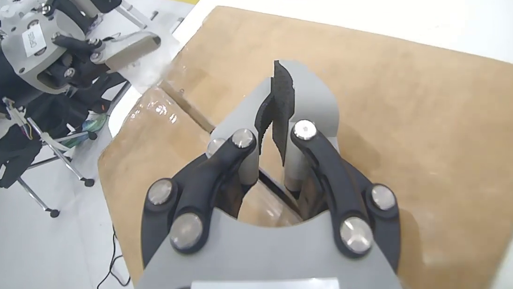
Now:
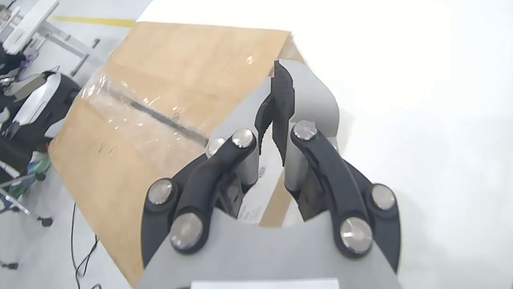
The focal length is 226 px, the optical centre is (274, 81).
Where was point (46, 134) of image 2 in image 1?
[102, 96]
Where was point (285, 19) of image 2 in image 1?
[403, 19]
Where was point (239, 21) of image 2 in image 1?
[330, 13]
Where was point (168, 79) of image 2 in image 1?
hidden
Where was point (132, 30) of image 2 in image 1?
[209, 15]
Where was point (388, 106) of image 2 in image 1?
out of view
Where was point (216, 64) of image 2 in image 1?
[379, 110]
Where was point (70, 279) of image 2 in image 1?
[108, 239]
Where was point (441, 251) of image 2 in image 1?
out of view
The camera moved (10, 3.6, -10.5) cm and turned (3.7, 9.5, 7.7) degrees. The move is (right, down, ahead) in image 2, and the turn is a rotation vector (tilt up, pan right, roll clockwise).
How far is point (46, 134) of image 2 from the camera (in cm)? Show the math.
Same point in image 1: (102, 96)
Lens distortion: too large to triangulate
Depth by eye ≈ 180.0 cm
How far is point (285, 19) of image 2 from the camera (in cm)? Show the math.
Same point in image 1: (403, 19)
Lens distortion: too large to triangulate
Depth by eye ≈ 46.0 cm
